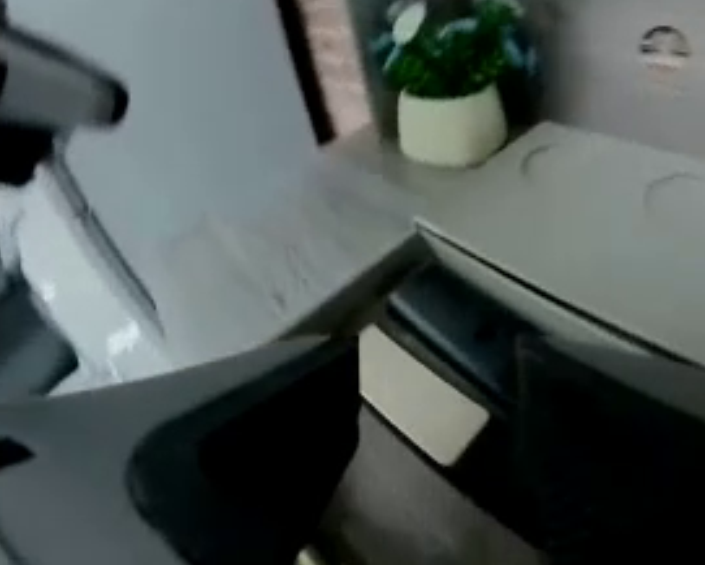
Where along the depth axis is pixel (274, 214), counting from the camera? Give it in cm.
Roughly 44.9 cm.
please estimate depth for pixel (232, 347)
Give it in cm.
Roughly 33.2 cm.
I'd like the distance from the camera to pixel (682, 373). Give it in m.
Roughly 0.062 m.
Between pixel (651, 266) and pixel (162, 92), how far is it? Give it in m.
Roughly 0.800 m.
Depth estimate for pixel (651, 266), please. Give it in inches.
Roughly 7.6 in.
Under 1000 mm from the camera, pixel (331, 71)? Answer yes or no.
Yes.
